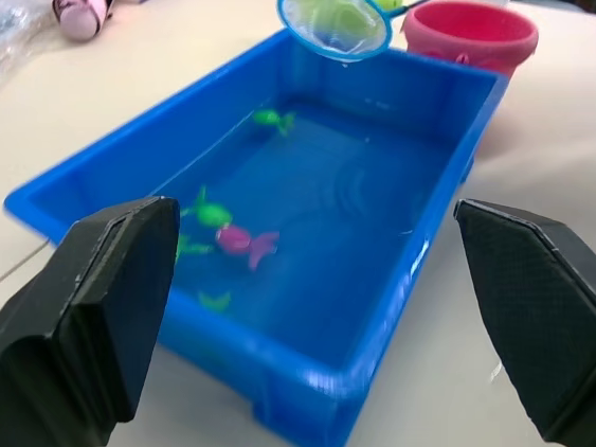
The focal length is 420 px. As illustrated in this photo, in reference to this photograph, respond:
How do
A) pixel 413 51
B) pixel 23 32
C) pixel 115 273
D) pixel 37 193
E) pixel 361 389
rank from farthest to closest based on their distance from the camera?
pixel 23 32 → pixel 413 51 → pixel 37 193 → pixel 361 389 → pixel 115 273

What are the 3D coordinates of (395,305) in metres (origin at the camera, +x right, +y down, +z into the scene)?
(0.040, 0.034, 0.171)

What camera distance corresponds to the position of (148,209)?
0.079 metres

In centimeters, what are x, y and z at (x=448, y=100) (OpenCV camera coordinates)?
(12.7, -10.4, 35.2)

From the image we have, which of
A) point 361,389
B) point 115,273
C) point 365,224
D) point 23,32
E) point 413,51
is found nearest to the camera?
point 115,273

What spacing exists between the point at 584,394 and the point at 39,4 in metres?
0.653

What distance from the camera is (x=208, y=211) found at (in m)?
0.276

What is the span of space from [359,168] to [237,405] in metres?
0.206

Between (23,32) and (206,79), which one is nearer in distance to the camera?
(206,79)

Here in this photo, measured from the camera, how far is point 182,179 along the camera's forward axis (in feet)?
1.018

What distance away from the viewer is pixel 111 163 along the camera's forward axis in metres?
0.247

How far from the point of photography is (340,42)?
303mm

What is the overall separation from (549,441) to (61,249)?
0.086m

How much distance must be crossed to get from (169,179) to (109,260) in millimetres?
241

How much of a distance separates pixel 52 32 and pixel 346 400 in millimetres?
601

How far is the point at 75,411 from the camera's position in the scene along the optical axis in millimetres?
61

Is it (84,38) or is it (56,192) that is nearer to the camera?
(56,192)

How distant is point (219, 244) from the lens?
0.847ft

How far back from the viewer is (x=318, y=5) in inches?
11.52

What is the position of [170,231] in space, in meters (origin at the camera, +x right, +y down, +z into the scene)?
(-0.028, 0.002, 0.092)

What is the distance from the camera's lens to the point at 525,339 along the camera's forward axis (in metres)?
0.073

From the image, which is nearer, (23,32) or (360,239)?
(360,239)

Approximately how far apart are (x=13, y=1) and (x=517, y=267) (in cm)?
62.1
